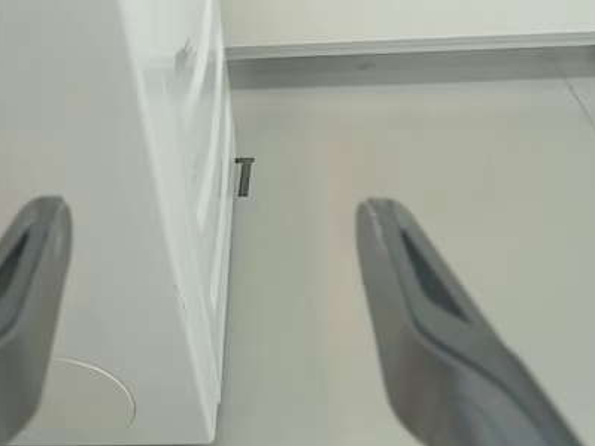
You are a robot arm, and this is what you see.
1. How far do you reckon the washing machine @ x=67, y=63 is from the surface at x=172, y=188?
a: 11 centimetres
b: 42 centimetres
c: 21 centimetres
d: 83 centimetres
a
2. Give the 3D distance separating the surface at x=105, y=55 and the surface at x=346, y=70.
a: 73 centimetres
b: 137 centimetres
a
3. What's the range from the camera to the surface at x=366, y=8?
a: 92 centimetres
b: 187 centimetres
a
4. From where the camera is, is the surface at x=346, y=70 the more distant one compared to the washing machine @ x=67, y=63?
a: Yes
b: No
a
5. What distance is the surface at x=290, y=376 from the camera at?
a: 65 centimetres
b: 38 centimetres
a
